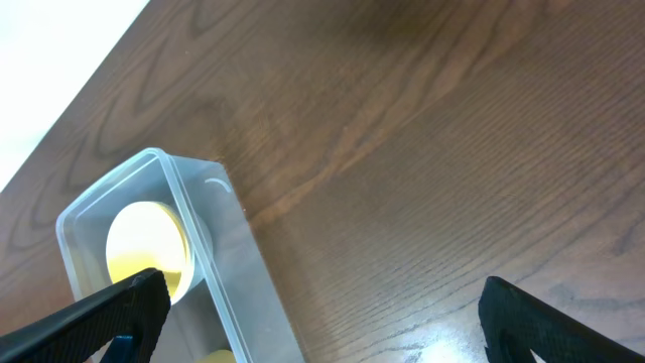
Prompt: Work out how far the surface at 157,188 is from the camera's viewpoint. (in cm) Return JSON.
Response: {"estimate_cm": 35.6}

Prompt: Kindly provide the distance between the surface at 157,188 and the surface at 348,48. (in cm) Return JSON.
Response: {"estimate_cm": 25.1}

Prompt: Next: the surface at 87,246 or the surface at 537,330, which is closer to the camera? Return JSON.
Response: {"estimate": "surface at 537,330"}

